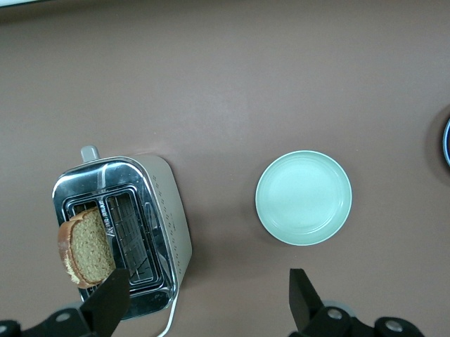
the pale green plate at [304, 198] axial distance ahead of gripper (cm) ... 41
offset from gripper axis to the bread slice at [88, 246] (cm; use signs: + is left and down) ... [+19, +6]
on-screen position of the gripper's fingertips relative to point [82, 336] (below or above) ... above
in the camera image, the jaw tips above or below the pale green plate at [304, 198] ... below
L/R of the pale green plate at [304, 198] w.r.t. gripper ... right
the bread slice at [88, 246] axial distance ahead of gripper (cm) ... 22
